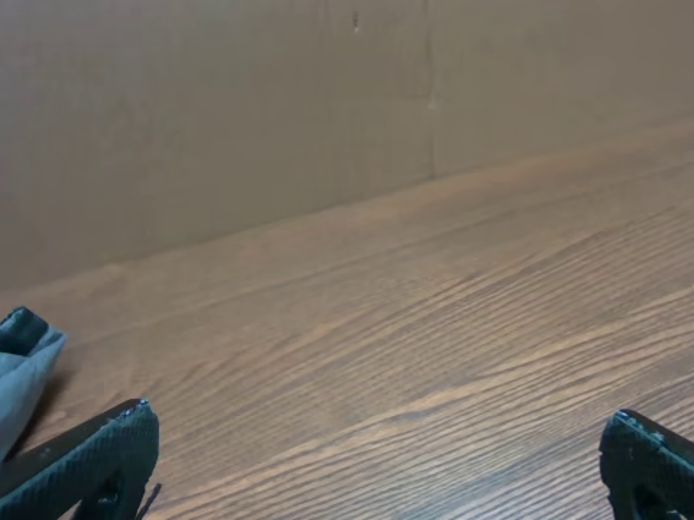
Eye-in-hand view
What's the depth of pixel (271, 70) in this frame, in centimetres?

Estimated at 54.6 cm.

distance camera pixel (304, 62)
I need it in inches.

Pixel (304, 62) sits about 21.8 in away.

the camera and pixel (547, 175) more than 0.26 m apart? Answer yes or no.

yes

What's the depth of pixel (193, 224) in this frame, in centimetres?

It's 59.5 cm away.

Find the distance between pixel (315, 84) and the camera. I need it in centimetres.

Depth: 57.0 cm.

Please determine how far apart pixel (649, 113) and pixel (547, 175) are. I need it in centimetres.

30.5 cm

